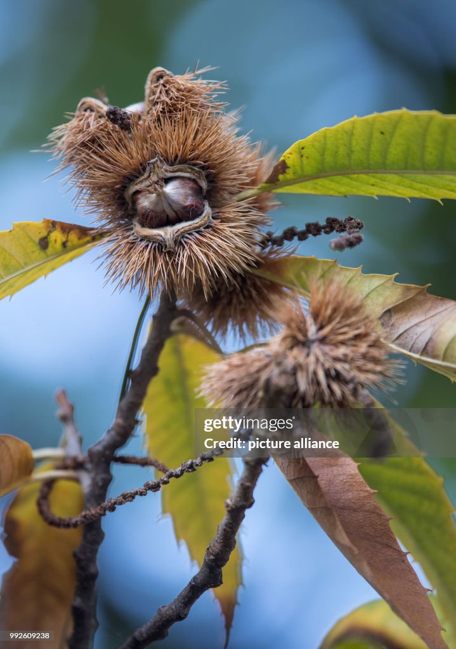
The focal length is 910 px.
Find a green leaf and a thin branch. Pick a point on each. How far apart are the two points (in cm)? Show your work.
Green leaf: pixel (180, 448), depth ≈ 37.4 cm
Thin branch: pixel (123, 495), depth ≈ 30.1 cm
Gap across the image ≈ 1.6 cm
Depth gap = 37.4 − 30.1 = 7.3 cm
Total distance = √(gap across the image² + depth gap²) = √(1.6² + 7.3²) = 7.5 cm
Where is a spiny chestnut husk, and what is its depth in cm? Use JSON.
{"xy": [167, 183], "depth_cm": 31.7}
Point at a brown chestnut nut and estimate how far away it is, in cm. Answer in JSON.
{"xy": [169, 203], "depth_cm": 31.3}
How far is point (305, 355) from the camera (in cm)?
26.0
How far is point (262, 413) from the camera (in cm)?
26.0
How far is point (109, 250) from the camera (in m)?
0.322
